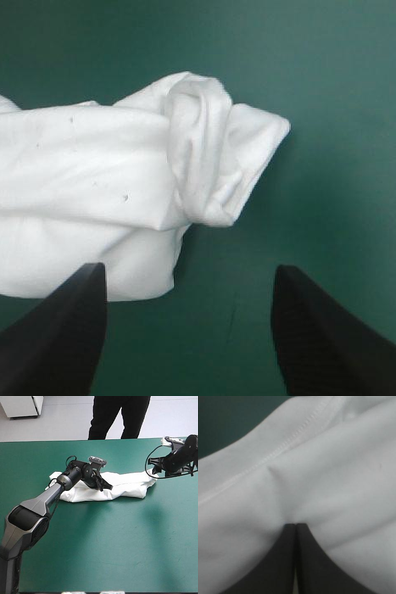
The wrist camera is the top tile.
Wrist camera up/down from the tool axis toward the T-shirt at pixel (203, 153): up
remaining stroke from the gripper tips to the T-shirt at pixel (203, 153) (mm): 54
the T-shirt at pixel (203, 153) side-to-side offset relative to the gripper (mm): 6 right
